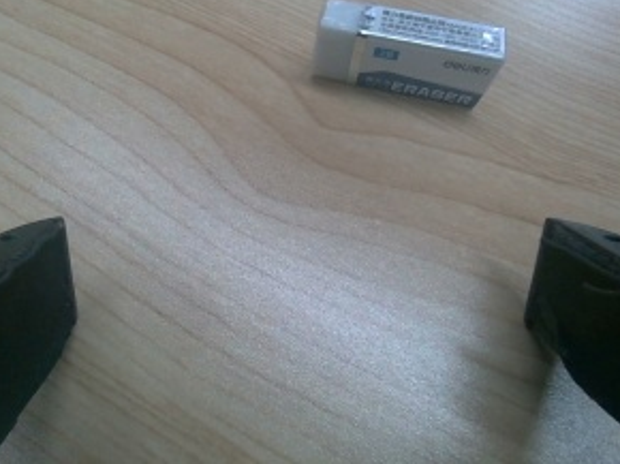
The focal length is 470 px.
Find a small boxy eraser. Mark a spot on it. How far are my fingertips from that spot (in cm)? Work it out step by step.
Where the fingertips would meet: pixel (294, 242), depth ≈ 11.2 cm
Small boxy eraser: pixel (390, 50), depth ≈ 10.9 cm
Ahead = object depth - fingertip depth = 10.9 - 11.2 = -0.3 cm
Right of the fingertips ≈ 2.2 cm
Down from the fingertips ≈ -4.6 cm
Distance = √(ahead² + right² + down²) = √((-0.3)² + 2.2² + (-4.6)²) = 5.1 cm
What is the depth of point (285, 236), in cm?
10.5
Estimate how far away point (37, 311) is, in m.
0.073
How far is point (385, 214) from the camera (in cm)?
10.7
